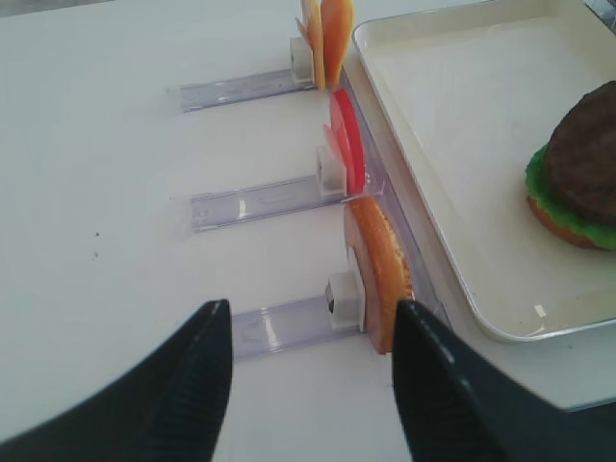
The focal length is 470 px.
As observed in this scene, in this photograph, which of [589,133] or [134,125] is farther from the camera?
[134,125]

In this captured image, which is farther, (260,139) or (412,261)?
(260,139)

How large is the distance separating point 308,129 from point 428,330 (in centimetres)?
34.3

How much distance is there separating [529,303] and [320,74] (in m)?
0.253

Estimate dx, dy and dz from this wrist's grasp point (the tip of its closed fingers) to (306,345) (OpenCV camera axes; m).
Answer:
(-0.003, 0.063, 0.195)

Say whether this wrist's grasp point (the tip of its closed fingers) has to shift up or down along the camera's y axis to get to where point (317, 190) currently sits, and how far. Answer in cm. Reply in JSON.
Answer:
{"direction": "up", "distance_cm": 4.4}

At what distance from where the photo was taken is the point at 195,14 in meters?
0.525

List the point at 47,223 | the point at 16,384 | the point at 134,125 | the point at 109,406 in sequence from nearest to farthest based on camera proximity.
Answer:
the point at 109,406 < the point at 16,384 < the point at 47,223 < the point at 134,125

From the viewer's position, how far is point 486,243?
0.354m

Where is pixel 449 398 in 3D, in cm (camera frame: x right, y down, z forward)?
(2.4, 3.2, 8.1)

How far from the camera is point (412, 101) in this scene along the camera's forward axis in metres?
0.437

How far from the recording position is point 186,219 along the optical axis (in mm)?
371

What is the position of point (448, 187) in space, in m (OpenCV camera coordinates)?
(0.113, -0.018, 0.383)

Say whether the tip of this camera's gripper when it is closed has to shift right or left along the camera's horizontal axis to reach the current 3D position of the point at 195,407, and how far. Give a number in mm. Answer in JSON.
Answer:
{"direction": "left", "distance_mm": 22}

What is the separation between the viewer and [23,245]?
361mm

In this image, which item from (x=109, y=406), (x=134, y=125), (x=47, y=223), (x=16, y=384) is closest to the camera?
(x=109, y=406)

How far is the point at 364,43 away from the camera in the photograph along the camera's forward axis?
0.474 m

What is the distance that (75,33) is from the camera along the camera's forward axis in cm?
51.2

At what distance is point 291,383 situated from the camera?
0.995ft

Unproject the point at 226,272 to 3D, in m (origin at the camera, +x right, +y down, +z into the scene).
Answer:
(-0.060, 0.047, 0.346)

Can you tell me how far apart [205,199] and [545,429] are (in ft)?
1.111

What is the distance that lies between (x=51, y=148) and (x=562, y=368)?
43.4 centimetres

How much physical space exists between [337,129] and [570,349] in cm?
21.6

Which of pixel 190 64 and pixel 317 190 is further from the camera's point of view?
pixel 190 64

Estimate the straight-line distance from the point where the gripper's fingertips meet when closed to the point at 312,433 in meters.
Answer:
0.198

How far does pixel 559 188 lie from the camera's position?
33.2 cm

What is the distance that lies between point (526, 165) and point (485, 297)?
129 mm
